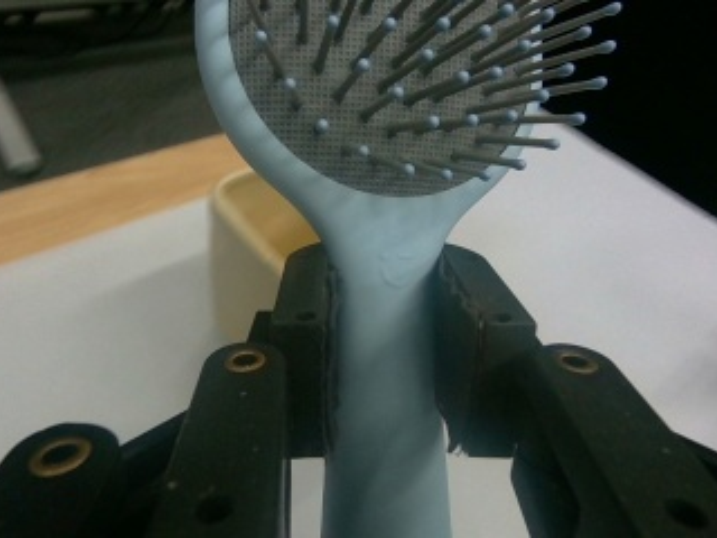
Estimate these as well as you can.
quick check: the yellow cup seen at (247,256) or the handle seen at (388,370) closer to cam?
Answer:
Looks like the handle.
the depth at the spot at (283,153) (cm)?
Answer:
Roughly 8.8 centimetres.
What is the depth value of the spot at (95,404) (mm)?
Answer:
Roughly 255 millimetres from the viewpoint.
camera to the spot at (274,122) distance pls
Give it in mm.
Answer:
Roughly 86 millimetres from the viewpoint.
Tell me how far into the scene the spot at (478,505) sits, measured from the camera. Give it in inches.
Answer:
Estimated at 10.4 inches.
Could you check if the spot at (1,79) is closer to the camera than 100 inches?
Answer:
yes
